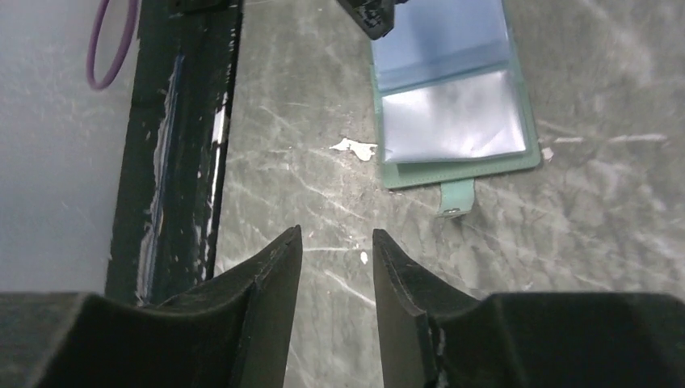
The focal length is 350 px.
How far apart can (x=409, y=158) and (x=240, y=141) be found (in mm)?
159

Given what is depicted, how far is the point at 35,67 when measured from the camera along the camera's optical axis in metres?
0.431

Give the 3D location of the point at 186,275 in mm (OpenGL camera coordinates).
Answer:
(-144, -73, -309)

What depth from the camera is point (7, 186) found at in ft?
1.363

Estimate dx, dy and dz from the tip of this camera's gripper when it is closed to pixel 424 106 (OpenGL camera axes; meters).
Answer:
(0.059, 0.079, -0.098)

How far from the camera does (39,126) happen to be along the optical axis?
41.0cm

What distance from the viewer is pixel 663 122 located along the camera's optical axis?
0.683 ft

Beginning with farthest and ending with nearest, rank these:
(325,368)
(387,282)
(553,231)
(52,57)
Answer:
(52,57), (325,368), (553,231), (387,282)

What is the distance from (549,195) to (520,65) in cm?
9.1

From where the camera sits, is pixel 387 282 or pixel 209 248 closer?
pixel 387 282

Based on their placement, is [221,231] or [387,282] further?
[221,231]

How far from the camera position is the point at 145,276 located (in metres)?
0.321

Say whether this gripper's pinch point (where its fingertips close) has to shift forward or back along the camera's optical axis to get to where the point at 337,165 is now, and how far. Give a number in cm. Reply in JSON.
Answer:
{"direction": "forward", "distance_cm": 12.7}

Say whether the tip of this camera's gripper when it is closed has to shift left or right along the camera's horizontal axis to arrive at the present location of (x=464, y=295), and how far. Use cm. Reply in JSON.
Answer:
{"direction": "right", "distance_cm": 3.2}

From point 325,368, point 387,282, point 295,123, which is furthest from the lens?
point 295,123

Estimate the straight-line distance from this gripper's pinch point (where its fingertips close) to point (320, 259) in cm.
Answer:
12.6

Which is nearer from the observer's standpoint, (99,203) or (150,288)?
(150,288)

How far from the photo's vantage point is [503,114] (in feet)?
0.754

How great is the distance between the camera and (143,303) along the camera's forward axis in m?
0.316

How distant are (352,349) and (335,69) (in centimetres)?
21.8

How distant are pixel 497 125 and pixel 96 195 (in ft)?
1.261

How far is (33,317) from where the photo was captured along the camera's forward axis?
0.032 meters

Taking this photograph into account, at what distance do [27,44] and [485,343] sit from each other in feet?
2.054

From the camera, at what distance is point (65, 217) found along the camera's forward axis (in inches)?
14.64

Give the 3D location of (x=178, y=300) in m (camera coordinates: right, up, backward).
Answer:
(-0.036, -0.023, -0.075)

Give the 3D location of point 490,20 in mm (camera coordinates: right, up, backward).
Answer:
(97, 117, -238)

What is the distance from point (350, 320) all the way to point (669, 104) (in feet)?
0.805
